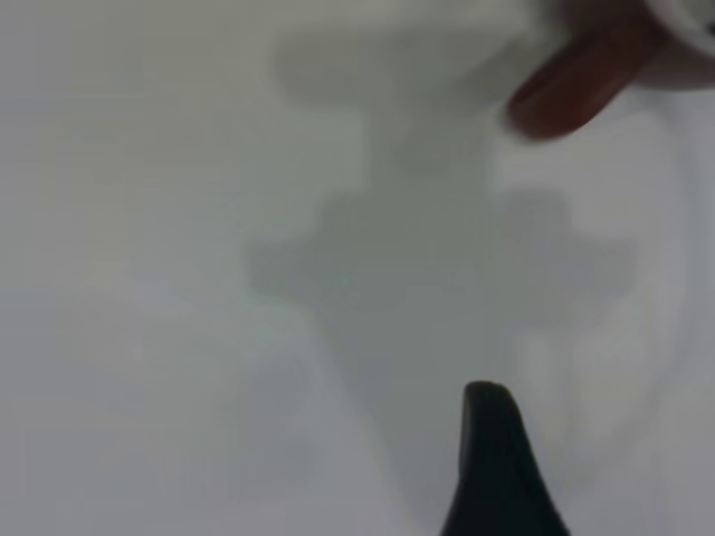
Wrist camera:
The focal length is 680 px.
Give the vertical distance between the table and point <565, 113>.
around 0.028 metres
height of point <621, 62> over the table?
around 0.028 metres
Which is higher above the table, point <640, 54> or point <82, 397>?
point <640, 54>
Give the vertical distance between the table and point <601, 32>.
around 0.017 metres
